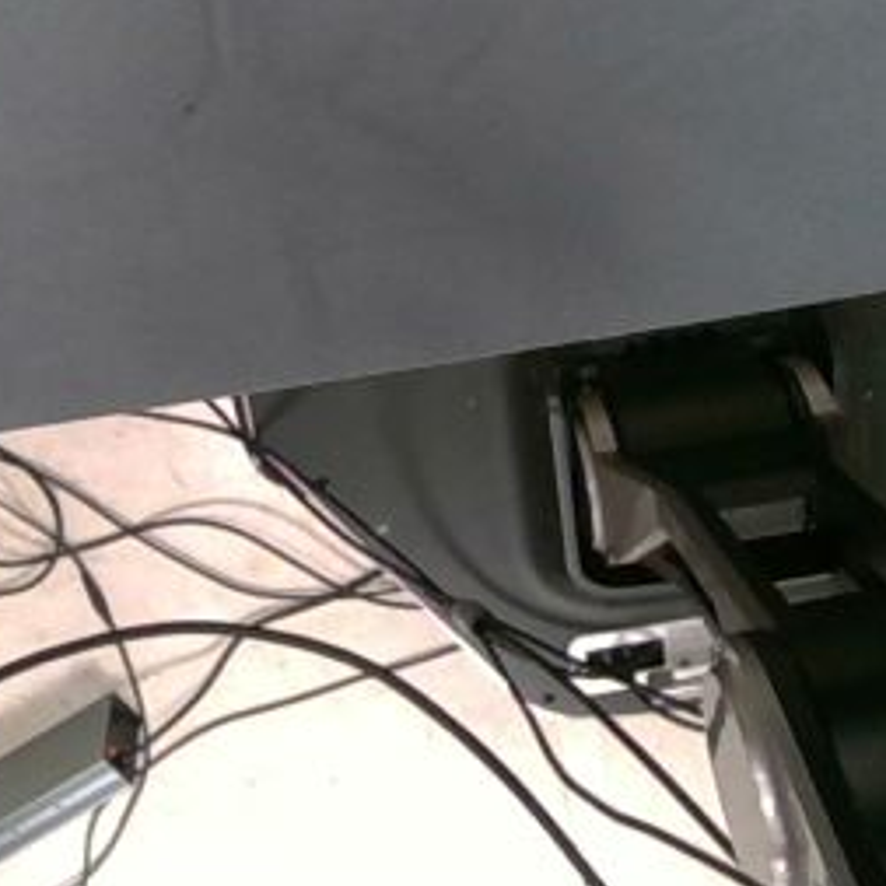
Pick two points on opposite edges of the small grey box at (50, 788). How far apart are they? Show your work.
Physical size ~ 10.5 cm
Opposite edges: (23, 742), (68, 818)
Apparent size = sqrt((68 - 23)**2 + (818 - 742)**2) = 88 px
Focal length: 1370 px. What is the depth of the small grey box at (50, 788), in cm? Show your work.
Distance = focal length * physical size / apparent size = 1370 * 10.5 / 88 = 163.5 cm
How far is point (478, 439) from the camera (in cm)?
106.8
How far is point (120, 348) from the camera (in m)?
0.302
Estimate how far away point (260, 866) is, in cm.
176.5
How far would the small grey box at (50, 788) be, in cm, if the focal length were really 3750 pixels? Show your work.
Distance = focal length * physical size / apparent size = 3750 * 10.5 / 88 = 447.4 cm
